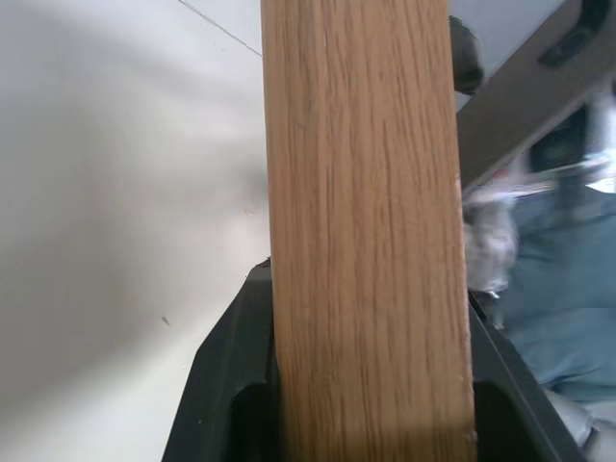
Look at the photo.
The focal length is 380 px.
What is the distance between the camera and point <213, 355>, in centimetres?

6.2 cm or so.

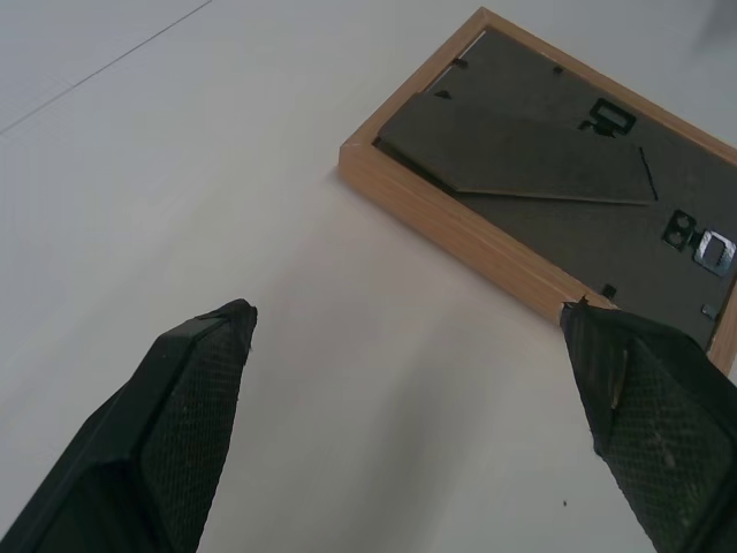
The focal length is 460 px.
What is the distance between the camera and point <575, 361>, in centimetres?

9.4 cm or so.

